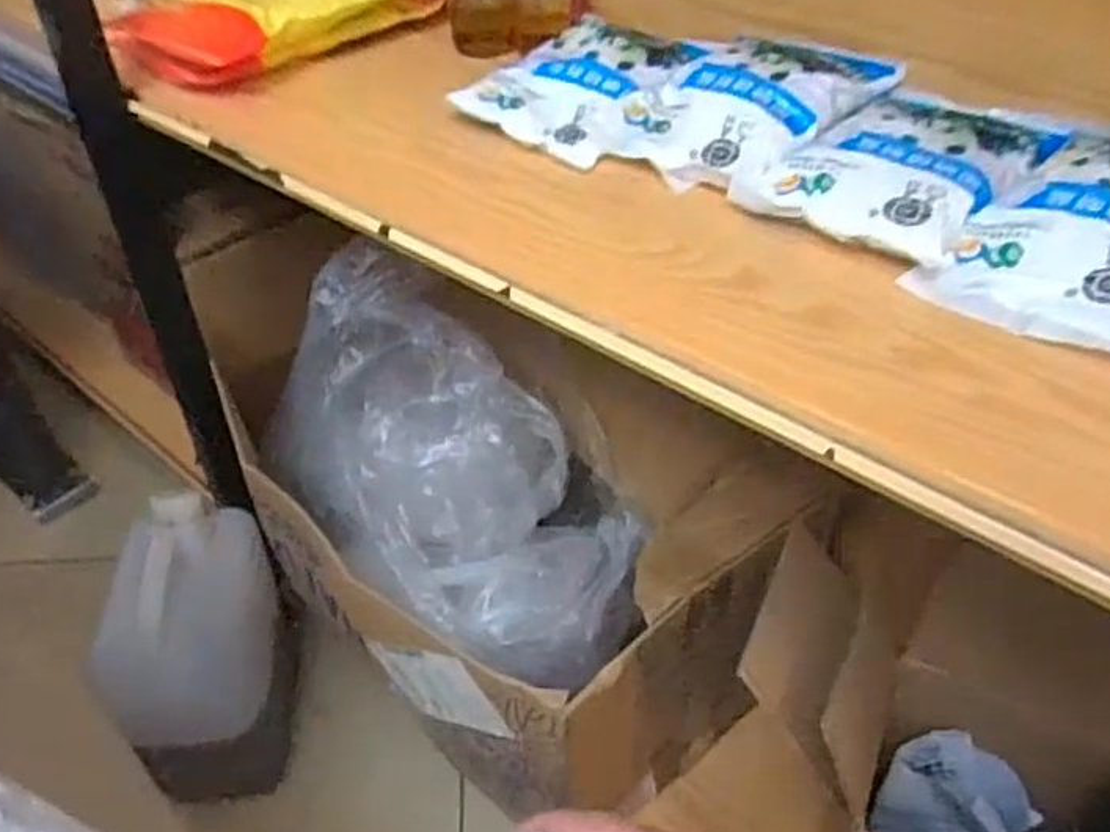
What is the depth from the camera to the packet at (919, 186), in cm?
50.0
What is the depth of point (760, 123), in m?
0.534
